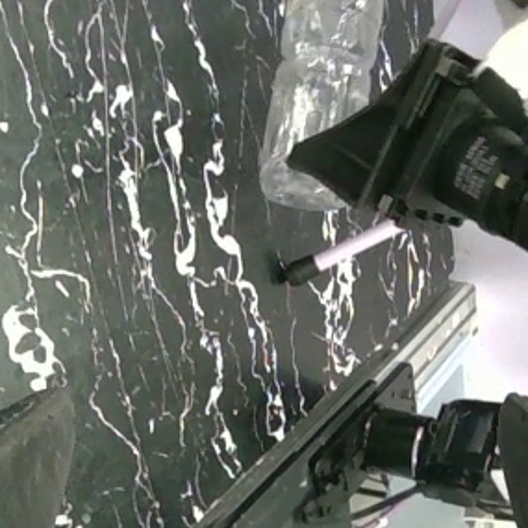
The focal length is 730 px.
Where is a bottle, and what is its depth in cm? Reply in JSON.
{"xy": [334, 6], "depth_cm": 53.1}
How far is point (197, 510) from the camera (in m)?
0.511
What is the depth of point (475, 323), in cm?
93.5
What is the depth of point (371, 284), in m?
0.698
